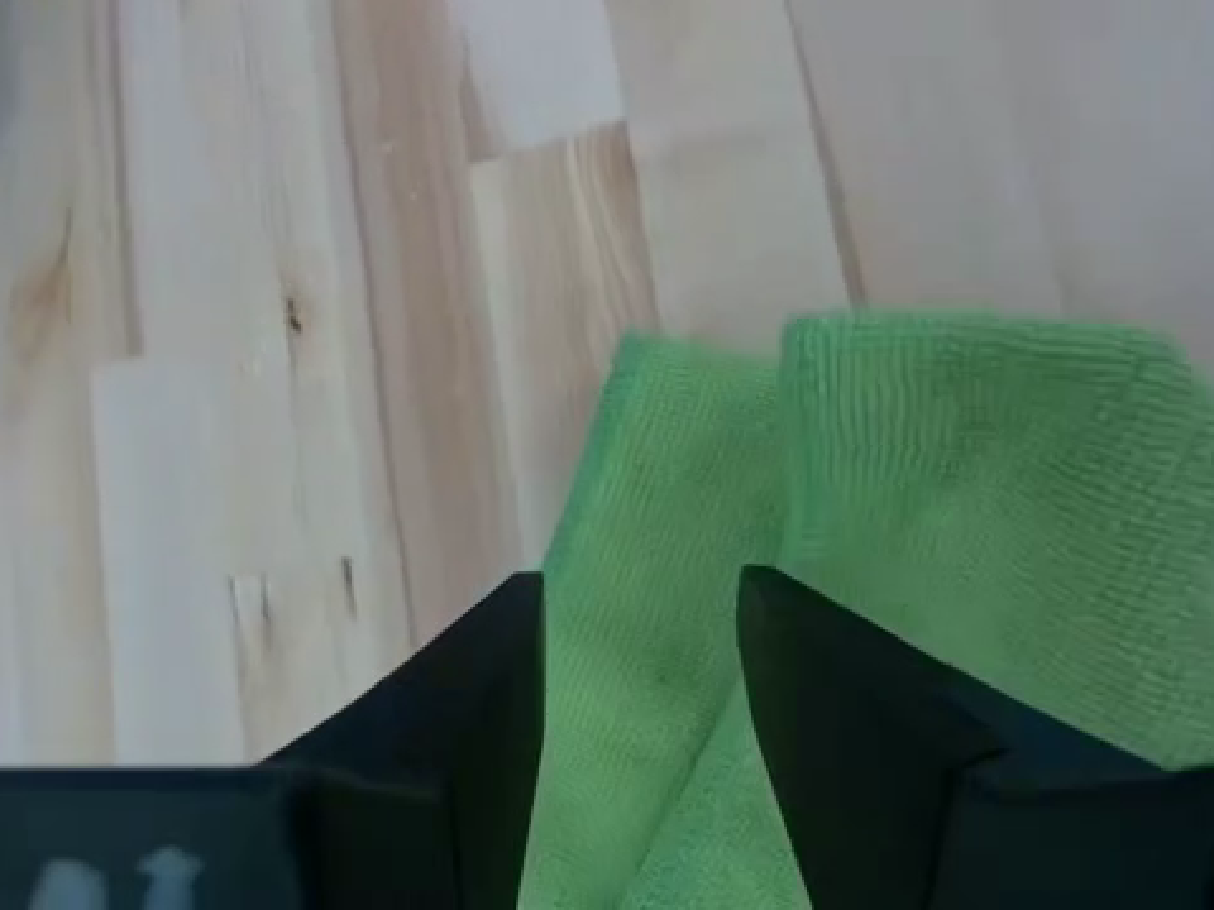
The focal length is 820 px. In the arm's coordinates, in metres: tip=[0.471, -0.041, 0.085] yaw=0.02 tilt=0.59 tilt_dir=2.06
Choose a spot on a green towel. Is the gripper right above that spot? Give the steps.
Green towel: at (995, 471)
Where the gripper would land: (711, 606)
Offset right in the picture ~ 0.061 m
Offset up in the picture ~ 0.027 m
Picture right, in the arm's axes = (cos(yaw), sin(yaw)) = (cos(0.02), sin(0.02)) = (1.000, 0.020)
Picture up, in the arm's axes = (-sin(yaw), cos(yaw)) = (-0.020, 1.000)
Move = offset right * picture right + offset up * picture up = 0.061 * (1.000, 0.020) + 0.027 * (-0.020, 1.000) = (0.060, 0.028) m
New position = tip + move = (0.471, -0.041) + (0.060, 0.028) = (0.531, -0.013) m
Distance to move = sqrt(0.060**2 + 0.028**2) = 0.066 m
Lined up (within 0.02 m)? 0.066 >= 0.02, so no
